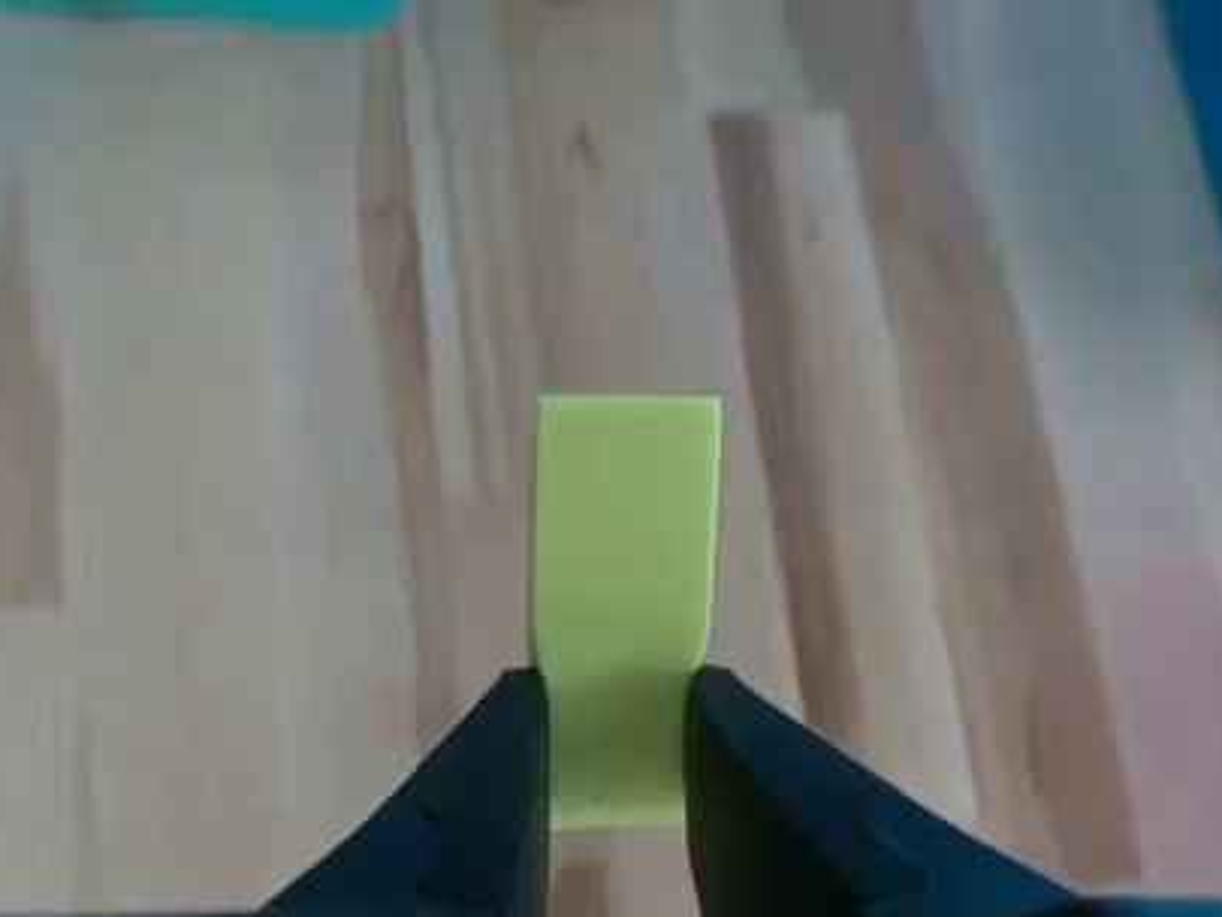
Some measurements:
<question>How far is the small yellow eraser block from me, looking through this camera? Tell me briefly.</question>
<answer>Somewhere near 9 cm.</answer>
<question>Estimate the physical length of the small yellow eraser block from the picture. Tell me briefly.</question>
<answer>Estimated 4 cm.</answer>
